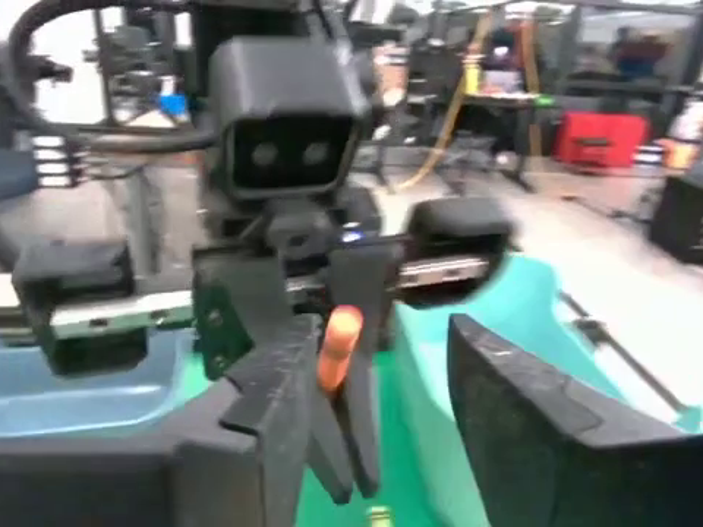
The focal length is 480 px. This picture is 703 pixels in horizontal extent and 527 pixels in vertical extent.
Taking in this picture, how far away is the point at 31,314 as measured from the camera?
6.09 inches

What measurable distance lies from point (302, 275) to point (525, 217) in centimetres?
372.0

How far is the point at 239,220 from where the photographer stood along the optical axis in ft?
0.591

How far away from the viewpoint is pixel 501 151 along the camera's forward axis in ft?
14.193

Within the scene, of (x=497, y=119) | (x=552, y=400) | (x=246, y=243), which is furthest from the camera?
(x=497, y=119)

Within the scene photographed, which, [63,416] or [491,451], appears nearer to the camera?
[491,451]

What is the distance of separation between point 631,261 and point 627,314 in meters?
0.752

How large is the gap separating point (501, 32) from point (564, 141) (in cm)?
122.3

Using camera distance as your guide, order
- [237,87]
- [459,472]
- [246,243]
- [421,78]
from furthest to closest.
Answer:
[421,78] → [459,472] → [246,243] → [237,87]

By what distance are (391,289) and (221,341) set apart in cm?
6.6

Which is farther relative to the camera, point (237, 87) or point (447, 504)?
point (447, 504)

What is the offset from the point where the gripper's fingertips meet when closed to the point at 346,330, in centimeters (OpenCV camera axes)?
(-1.1, 0.3, 3.8)

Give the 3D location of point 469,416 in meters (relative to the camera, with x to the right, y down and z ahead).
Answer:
(0.023, 0.029, 0.092)

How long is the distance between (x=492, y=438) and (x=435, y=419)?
0.251 metres

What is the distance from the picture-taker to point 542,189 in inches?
168.51

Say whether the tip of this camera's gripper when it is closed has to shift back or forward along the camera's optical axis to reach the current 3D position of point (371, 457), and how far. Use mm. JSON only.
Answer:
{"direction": "forward", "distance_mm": 31}

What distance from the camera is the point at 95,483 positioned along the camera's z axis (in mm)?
34

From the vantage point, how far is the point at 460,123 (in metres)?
4.165

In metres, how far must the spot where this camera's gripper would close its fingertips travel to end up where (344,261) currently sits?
0.068

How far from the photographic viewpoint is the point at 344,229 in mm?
201

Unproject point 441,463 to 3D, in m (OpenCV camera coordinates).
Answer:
(0.062, 0.137, 0.327)

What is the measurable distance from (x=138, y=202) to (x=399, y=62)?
2.679 metres

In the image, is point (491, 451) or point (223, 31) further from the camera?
point (223, 31)

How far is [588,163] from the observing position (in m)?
4.617

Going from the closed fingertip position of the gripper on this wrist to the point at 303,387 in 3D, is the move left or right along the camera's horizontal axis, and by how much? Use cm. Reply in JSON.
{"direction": "left", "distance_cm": 1.8}

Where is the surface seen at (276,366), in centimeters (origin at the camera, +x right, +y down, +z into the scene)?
(-1.2, 1.7, 7.8)

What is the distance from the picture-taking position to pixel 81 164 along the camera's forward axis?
1.489 meters
